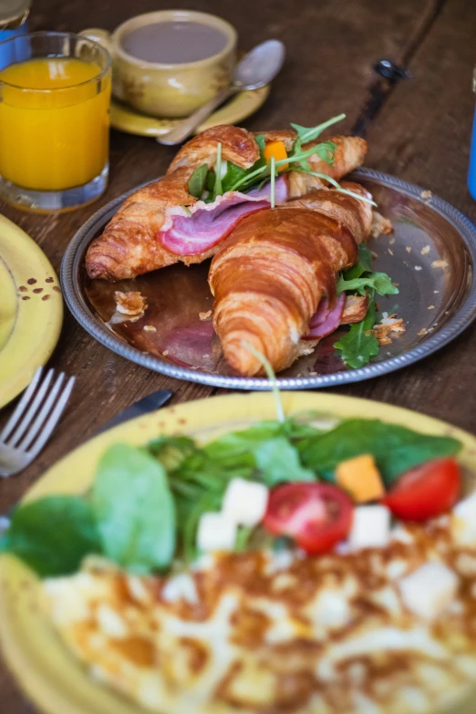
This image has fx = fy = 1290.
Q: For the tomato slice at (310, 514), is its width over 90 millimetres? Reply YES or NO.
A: NO
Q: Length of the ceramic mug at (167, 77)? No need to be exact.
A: Around 105 millimetres
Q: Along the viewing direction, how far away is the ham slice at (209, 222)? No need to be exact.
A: Around 762 millimetres
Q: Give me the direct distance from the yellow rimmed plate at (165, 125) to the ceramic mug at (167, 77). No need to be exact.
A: Around 33 millimetres
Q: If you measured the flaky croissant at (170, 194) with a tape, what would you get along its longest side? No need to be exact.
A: Around 176 millimetres
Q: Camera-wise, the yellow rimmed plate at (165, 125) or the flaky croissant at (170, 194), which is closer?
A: The flaky croissant
